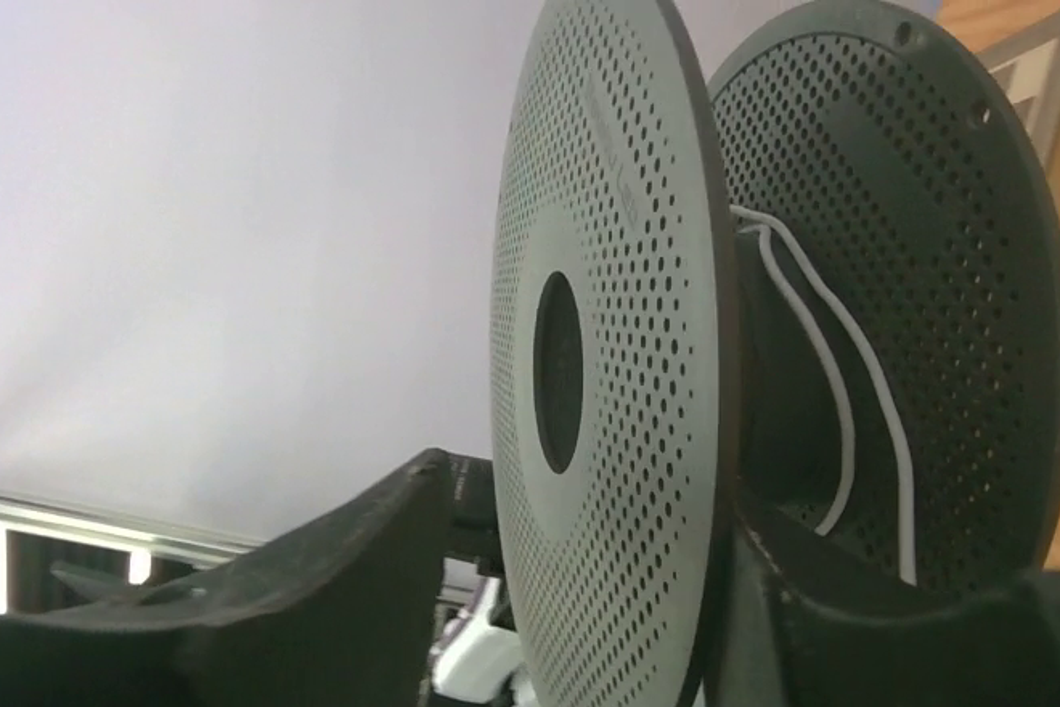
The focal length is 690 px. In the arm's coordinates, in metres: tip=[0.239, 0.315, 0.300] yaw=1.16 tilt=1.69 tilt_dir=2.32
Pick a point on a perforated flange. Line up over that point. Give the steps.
Perforated flange: at (612, 314)
Spot straight below the gripper: (605, 476)
Gap right in the picture ~ 0.034 m
Gap up in the picture ~ 0.008 m
Picture right, in the arm's axes = (cos(yaw), sin(yaw)) = (cos(1.16), sin(1.16)) = (0.399, 0.917)
Picture up, in the arm's axes = (-sin(yaw), cos(yaw)) = (-0.917, 0.399)
Move = gap right * picture right + gap up * picture up = 0.034 * (0.399, 0.917) + 0.008 * (-0.917, 0.399) = (0.006, 0.034) m
Goal = tip + move = (0.239, 0.315) + (0.006, 0.034) = (0.245, 0.349) m
Length of the move = sqrt(0.006**2 + 0.034**2) = 0.035 m
Lined up before moving (within 0.02 m)? 0.035 >= 0.02, so no
